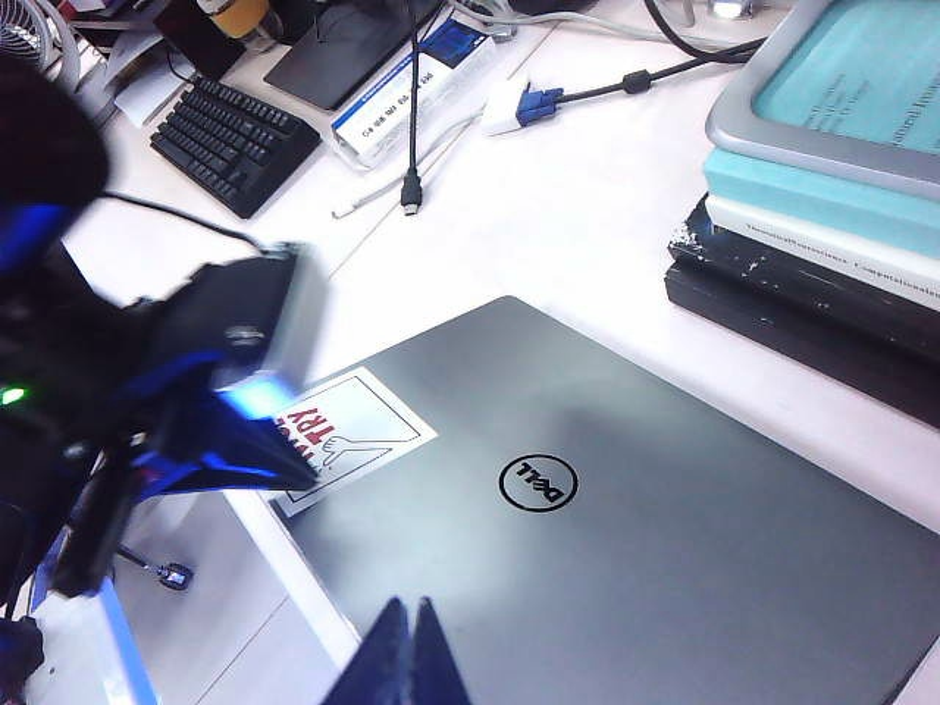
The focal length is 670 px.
The white red-lettered sticker — how far ahead of the fingertips along the approach axis?
26.3 centimetres
Left or right of the gripper: the white red-lettered sticker?
Left
